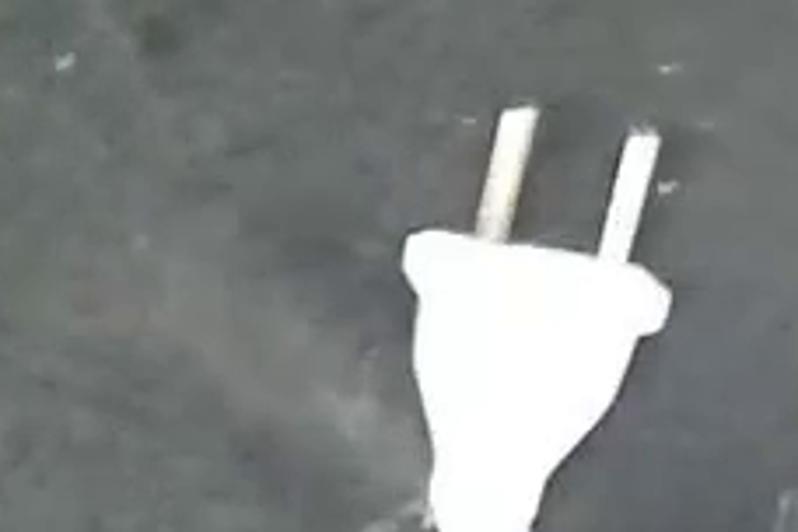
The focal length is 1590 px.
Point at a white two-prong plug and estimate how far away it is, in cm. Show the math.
Position in the image: (526, 330)
Endpoints: (418, 372), (627, 358)
Apparent size = sqrt((627 - 418)^2 + (372 - 358)^2) = 209 px
True size: about 2.2 cm
Depth = focal length * true size / apparent size = 1590 * 2.2 / 209 = 16.7 cm
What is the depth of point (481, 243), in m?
0.160
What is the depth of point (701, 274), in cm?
16.7
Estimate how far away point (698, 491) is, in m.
0.171
